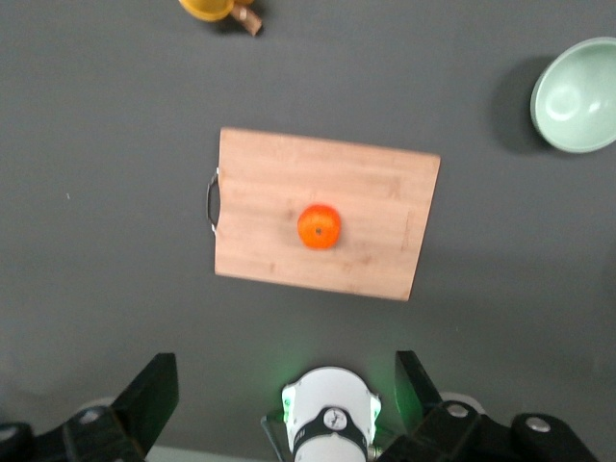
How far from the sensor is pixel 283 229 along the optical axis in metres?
0.60

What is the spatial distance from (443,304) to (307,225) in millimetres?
278

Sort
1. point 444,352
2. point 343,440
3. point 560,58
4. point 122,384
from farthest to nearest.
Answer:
1. point 122,384
2. point 444,352
3. point 343,440
4. point 560,58

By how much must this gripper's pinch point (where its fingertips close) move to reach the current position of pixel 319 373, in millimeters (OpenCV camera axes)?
(25, 194, 524)

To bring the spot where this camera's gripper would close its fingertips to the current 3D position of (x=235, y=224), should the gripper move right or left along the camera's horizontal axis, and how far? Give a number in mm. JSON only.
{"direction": "left", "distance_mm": 111}

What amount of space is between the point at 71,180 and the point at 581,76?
2.538 feet

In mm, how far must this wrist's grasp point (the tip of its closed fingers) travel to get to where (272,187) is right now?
440

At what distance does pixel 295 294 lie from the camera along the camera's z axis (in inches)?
25.09

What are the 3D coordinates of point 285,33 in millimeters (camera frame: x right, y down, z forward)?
(-36, -284, 521)

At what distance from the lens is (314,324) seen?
65.3 centimetres

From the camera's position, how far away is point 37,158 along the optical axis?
23.36 inches

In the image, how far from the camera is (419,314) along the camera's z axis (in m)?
0.64

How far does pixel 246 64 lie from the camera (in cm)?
53.6

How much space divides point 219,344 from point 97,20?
0.54 m

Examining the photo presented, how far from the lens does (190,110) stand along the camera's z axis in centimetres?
55.9

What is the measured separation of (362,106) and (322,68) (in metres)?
0.08

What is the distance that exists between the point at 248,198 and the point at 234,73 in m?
0.18

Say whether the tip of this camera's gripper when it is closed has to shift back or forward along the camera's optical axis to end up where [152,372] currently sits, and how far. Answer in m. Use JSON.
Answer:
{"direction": "back", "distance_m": 0.034}

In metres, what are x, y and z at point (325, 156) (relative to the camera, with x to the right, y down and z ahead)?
(0.022, -0.118, 0.560)

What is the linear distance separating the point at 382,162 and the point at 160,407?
0.48 metres

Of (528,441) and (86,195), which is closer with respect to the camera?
(528,441)

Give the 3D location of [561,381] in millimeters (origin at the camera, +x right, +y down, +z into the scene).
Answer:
(447, 261, 658)

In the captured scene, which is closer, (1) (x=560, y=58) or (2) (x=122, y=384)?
(1) (x=560, y=58)

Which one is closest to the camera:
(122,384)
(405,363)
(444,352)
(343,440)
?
(405,363)

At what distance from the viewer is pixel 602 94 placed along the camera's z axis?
503 millimetres

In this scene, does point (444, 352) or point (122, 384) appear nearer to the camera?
point (444, 352)

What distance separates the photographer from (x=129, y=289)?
2.147 ft
